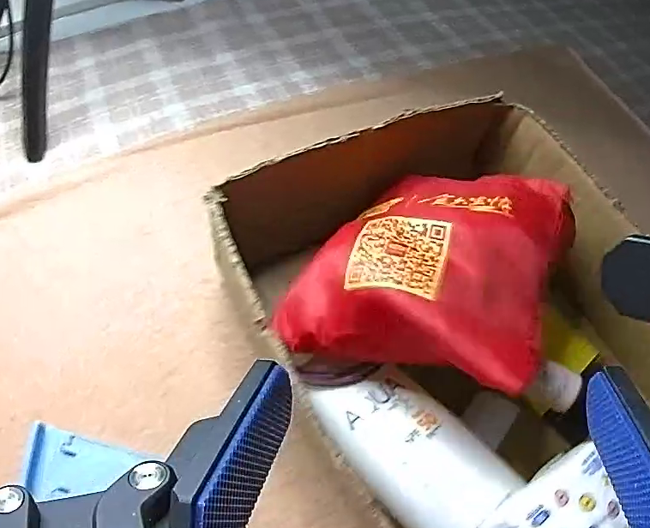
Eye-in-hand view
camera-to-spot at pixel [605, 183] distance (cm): 32.0
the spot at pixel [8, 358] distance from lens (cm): 22.0
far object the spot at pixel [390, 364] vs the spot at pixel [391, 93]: spot at pixel [391, 93]
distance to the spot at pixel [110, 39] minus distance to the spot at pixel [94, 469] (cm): 15.4
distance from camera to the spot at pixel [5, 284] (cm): 23.8
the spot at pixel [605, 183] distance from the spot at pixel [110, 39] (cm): 37.7
